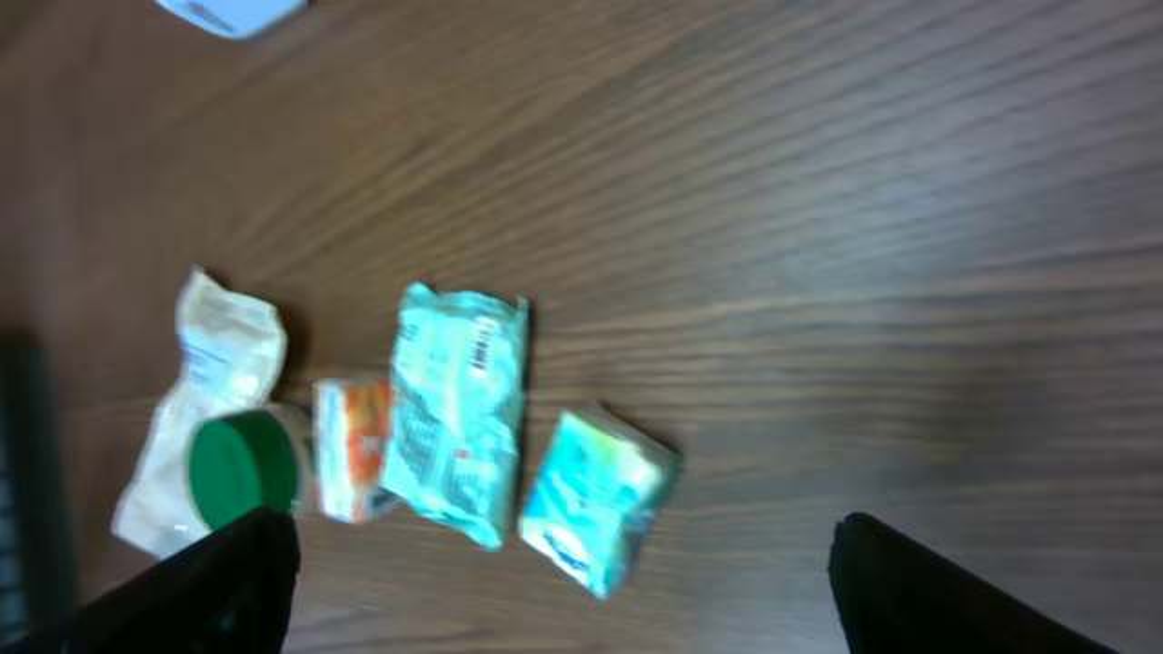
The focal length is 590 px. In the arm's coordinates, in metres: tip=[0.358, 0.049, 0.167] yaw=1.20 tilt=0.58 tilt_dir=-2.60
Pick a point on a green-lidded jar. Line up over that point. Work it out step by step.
Green-lidded jar: pixel (248, 465)
Where the gripper would land: (768, 375)
Error right in the image ≈ -0.238 m
Error up in the image ≈ -0.054 m
Image right, in the arm's axes = (cos(yaw), sin(yaw)) = (cos(1.20), sin(1.20)) = (0.362, 0.932)
Image up, in the arm's axes = (-sin(yaw), cos(yaw)) = (-0.932, 0.362)
Move = error right · image right + error up · image up = -0.238 · (0.362, 0.932) + (-0.054) · (-0.932, 0.362) = (-0.036, -0.241) m
Target = tip + move = (0.358, 0.049) + (-0.036, -0.241) = (0.322, -0.192) m
Distance to move = √((-0.036)² + (-0.241)²) = 0.244 m
Already lined up (within 0.02 m)? 0.244 ≥ 0.02, so no
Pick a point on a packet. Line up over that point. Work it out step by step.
Packet: pixel (458, 360)
Where the gripper would land: (768, 375)
Error right in the image ≈ -0.152 m
Error up in the image ≈ -0.002 m
Image right, in the arm's axes = (cos(yaw), sin(yaw)) = (cos(1.20), sin(1.20)) = (0.362, 0.932)
Image up, in the arm's axes = (-sin(yaw), cos(yaw)) = (-0.932, 0.362)
Move = error right · image right + error up · image up = -0.152 · (0.362, 0.932) + (-0.002) · (-0.932, 0.362) = (-0.053, -0.142) m
Target = tip + move = (0.358, 0.049) + (-0.053, -0.142) = (0.305, -0.093) m
Distance to move = √((-0.053)² + (-0.142)²) = 0.152 m
Already lined up (within 0.02 m)? 0.152 ≥ 0.02, so no
